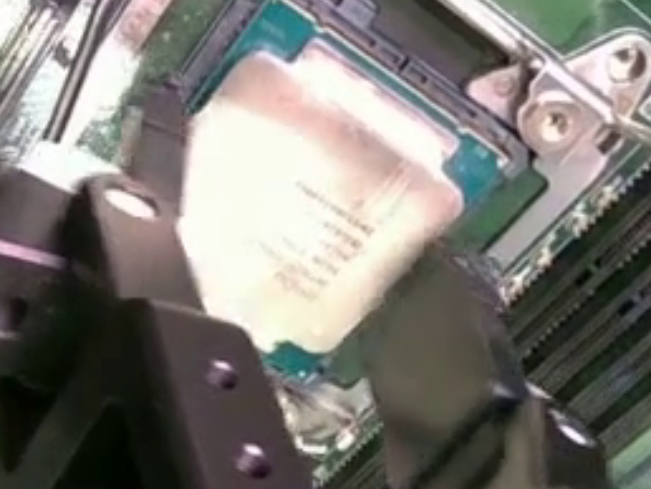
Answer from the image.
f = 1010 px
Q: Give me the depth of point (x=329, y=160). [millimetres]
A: 152
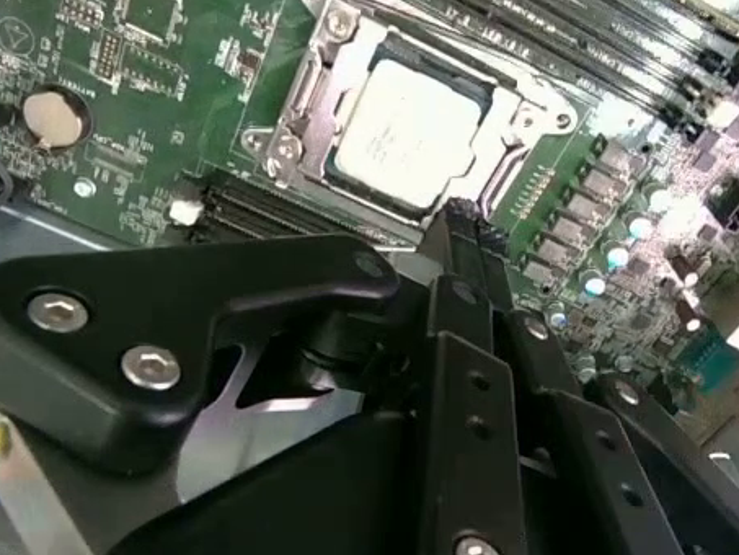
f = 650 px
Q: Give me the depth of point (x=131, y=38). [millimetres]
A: 223
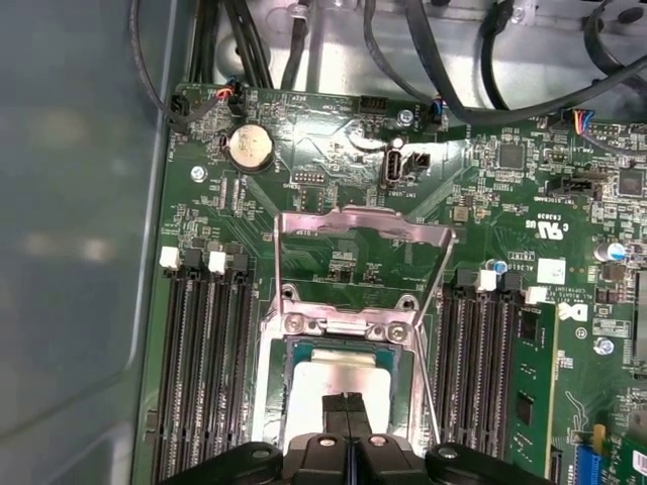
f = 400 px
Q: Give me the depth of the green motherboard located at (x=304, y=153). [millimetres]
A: 189
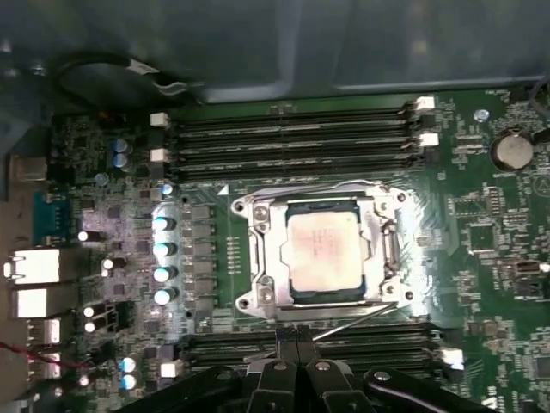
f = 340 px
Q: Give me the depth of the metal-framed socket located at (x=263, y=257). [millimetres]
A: 192
